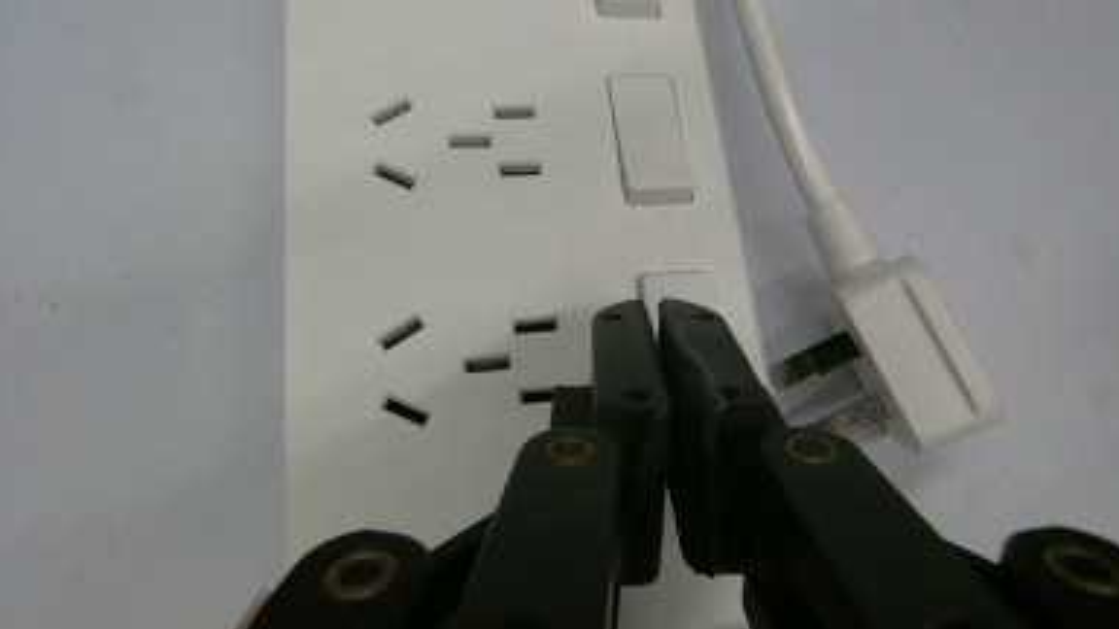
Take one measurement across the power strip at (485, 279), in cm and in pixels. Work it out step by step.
Actual span ~ 8.2 cm
Edge pixels: (287, 279), (744, 279)
Apparent span = 744 - 287 = 457 px
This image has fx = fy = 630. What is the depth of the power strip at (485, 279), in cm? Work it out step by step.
Distance = focal length * actual span / apparent span = 630 * 8.2 / 457 = 11.3 cm
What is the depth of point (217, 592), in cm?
11.6
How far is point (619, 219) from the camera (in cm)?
12.0
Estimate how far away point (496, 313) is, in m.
0.113
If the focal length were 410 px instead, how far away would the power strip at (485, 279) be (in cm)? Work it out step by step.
Distance = focal length * actual span / apparent span = 410 * 8.2 / 457 = 7.4 cm
